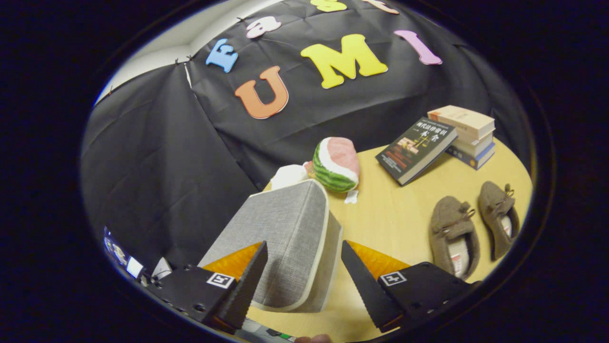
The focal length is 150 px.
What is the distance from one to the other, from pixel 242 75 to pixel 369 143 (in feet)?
2.90

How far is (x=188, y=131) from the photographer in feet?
2.40

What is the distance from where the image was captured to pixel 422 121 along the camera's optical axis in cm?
41.0

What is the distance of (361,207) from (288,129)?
0.62m

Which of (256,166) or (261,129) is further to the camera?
(256,166)

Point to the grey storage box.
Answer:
[285,242]

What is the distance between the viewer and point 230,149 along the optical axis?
37.67 inches

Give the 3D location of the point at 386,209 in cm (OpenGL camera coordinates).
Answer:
(19.9, -10.3, -34.9)

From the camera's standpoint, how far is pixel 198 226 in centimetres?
72.1

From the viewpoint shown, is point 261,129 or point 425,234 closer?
point 425,234

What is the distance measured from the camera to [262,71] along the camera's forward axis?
0.64 m

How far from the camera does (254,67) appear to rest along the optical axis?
635 mm

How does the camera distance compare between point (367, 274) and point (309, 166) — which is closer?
point (367, 274)

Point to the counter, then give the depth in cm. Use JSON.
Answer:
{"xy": [395, 214], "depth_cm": 31.9}

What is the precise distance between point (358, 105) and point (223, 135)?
0.87 m

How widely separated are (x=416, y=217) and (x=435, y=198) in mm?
86

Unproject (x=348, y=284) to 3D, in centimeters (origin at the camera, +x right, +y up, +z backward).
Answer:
(7.5, -23.8, -20.7)

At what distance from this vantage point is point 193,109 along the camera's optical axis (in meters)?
0.75

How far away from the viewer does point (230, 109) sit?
0.81 metres
